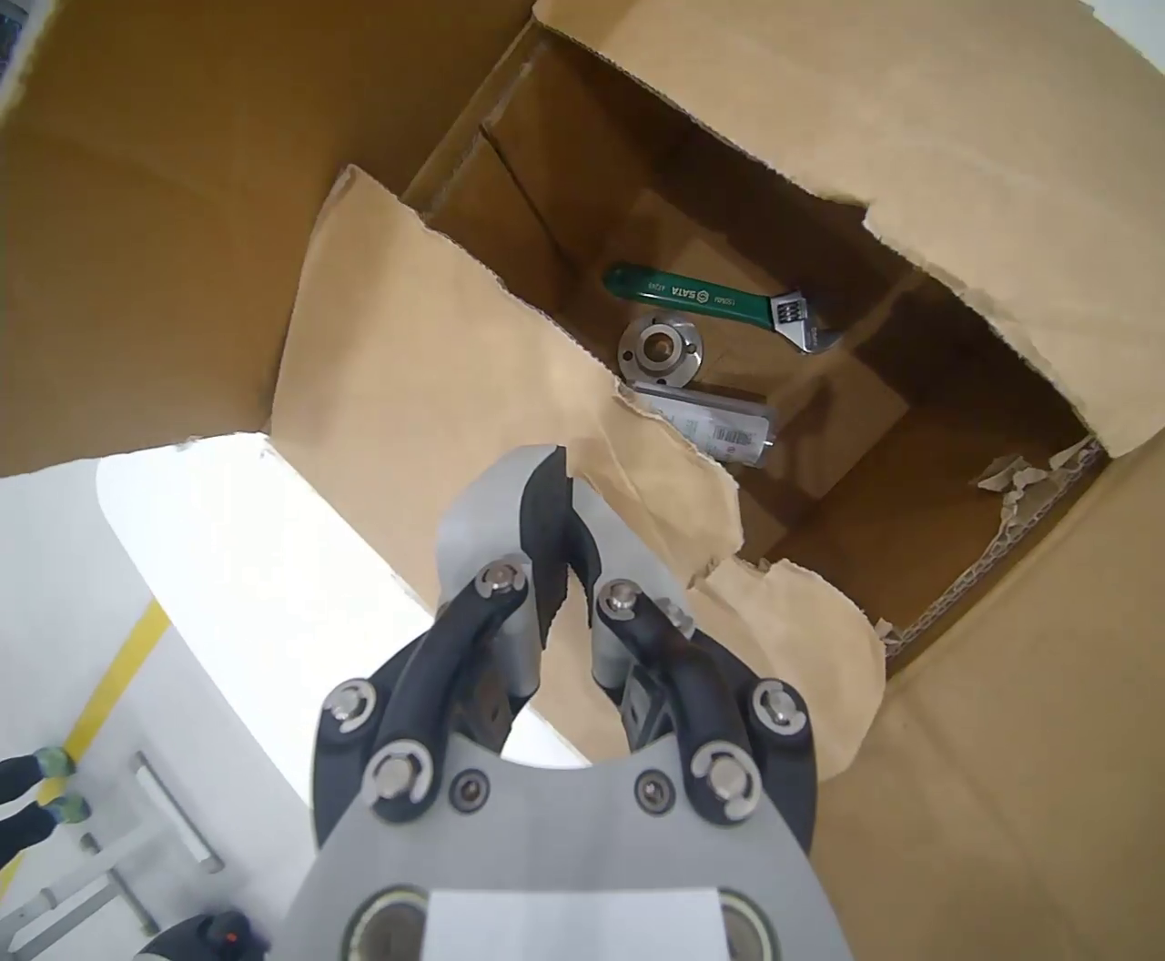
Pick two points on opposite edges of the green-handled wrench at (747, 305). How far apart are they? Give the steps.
Physical size ~ 15.5 cm
Opposite edges: (612, 266), (840, 333)
Size in the image = sqrt((840 - 612)**2 + (333 - 266)**2) = 238 px
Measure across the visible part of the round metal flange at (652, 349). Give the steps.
Physical size ~ 5.6 cm
Opposite edges: (619, 349), (703, 349)
Size in the image = 703 - 619 = 84 px
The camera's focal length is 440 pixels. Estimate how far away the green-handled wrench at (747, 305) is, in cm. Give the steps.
Depth = focal length * physical size / size in the image = 440 * 15.5 / 238 = 28.7 cm
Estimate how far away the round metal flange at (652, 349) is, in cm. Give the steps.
Depth = focal length * physical size / size in the image = 440 * 5.6 / 84 = 29.3 cm
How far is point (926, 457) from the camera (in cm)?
20.3
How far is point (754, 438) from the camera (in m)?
0.258
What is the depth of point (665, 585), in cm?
9.2
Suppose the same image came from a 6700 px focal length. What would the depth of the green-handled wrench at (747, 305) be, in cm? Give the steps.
Depth = focal length * physical size / size in the image = 6700 * 15.5 / 238 = 436.3 cm
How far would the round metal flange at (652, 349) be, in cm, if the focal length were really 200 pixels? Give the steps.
Depth = focal length * physical size / size in the image = 200 * 5.6 / 84 = 13.3 cm
